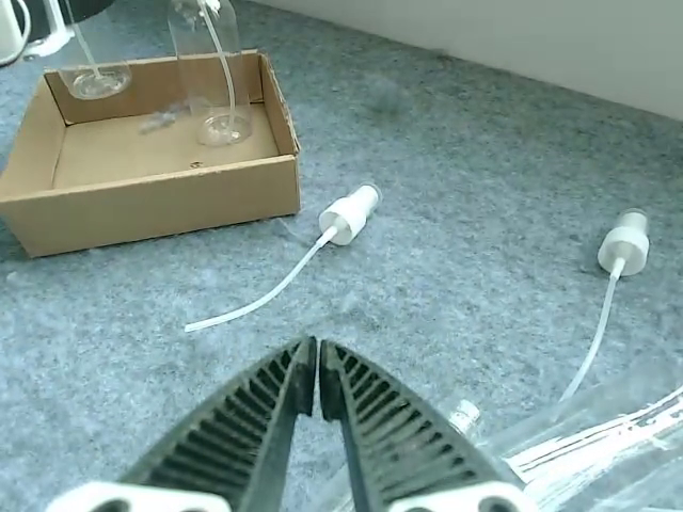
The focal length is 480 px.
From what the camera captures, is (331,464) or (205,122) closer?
(331,464)

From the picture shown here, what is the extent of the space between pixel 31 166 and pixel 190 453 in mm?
268

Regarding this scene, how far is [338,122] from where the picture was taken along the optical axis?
0.372 meters

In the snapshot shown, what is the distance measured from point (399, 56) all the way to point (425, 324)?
310 mm

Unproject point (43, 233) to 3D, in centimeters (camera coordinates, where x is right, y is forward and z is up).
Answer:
(-16.2, 25.2, 1.2)

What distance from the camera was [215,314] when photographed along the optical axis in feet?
0.793

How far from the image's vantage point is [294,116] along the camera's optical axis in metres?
0.376

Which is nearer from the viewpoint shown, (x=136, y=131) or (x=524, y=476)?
(x=524, y=476)

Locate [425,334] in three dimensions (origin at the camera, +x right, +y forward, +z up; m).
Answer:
(0.035, 0.235, -0.038)

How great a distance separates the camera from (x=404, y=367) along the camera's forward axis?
22.2 centimetres

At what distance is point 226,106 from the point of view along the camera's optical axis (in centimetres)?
32.7

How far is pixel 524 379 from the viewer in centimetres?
21.9

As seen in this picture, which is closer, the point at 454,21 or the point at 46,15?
the point at 46,15

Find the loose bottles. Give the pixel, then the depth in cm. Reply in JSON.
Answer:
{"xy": [597, 459], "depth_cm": 19.4}

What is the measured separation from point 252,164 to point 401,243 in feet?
0.311

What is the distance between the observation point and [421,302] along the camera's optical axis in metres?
0.249

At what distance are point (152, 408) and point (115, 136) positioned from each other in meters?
0.225

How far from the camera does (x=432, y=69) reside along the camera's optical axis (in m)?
0.435
